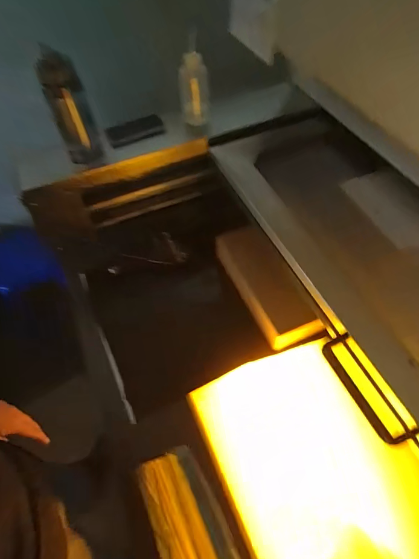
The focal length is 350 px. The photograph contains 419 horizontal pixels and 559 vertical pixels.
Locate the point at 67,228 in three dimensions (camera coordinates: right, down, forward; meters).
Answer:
(-0.372, -0.133, 0.907)

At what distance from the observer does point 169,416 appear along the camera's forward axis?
3.583ft

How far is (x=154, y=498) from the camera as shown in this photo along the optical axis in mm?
648

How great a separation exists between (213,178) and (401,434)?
2.417 ft

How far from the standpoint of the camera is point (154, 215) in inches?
39.03

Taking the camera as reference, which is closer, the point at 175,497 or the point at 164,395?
the point at 175,497

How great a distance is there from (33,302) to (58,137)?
0.511m

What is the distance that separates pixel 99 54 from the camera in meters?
0.817

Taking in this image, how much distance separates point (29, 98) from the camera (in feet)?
2.614

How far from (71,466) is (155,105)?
1.107 meters

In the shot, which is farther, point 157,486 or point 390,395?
point 157,486

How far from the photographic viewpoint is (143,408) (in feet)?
3.619

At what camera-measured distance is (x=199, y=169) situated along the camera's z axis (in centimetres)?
94.9

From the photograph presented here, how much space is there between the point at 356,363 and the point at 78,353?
83.6 cm

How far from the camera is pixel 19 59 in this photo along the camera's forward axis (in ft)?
2.361

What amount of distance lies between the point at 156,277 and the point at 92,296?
213 mm

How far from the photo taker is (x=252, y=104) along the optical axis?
0.969 metres

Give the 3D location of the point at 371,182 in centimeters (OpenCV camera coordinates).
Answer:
(36.5, -22.0, 78.2)

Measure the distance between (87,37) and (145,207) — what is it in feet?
1.324

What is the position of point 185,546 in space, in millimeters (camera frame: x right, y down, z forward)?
(-42, 474, 618)

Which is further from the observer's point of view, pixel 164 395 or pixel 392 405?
pixel 164 395

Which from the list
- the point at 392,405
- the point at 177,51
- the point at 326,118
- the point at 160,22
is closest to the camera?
the point at 392,405

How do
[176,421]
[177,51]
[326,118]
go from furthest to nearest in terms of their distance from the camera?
[176,421] > [326,118] > [177,51]
